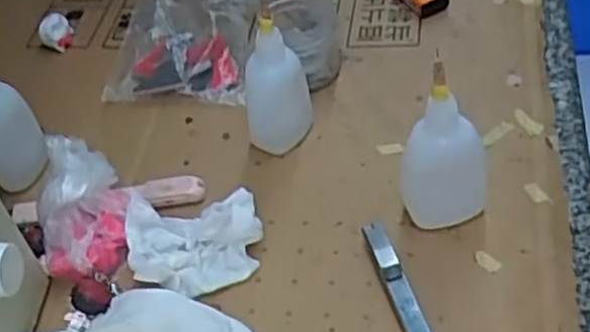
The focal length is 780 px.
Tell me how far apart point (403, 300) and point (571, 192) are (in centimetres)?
12.9

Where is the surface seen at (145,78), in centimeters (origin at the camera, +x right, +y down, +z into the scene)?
(-10.5, -6.1, 55.0)

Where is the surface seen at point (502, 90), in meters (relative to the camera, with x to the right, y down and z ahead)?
(0.130, -0.047, 0.488)

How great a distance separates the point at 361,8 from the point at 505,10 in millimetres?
104

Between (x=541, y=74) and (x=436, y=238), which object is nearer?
(x=436, y=238)

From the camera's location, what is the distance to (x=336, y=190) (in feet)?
1.487

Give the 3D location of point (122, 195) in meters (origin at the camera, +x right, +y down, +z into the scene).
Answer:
(-0.099, 0.017, 0.451)

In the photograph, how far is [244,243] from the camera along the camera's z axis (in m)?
0.420

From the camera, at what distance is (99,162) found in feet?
1.486

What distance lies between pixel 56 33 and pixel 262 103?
0.219 metres

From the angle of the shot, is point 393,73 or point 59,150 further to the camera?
point 393,73

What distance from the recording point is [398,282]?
38.9 centimetres

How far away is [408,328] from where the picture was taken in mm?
377

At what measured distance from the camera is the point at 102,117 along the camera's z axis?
540 millimetres

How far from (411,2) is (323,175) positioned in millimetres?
173

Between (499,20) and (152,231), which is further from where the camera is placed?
(499,20)

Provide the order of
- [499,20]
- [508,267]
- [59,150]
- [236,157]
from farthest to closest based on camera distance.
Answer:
[499,20], [236,157], [59,150], [508,267]

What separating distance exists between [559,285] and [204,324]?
18.2 cm

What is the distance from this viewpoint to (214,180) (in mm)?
478

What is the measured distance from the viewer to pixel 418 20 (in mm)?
551

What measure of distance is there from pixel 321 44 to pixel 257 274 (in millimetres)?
163

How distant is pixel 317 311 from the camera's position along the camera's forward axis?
39.9cm

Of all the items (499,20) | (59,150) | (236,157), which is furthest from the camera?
(499,20)
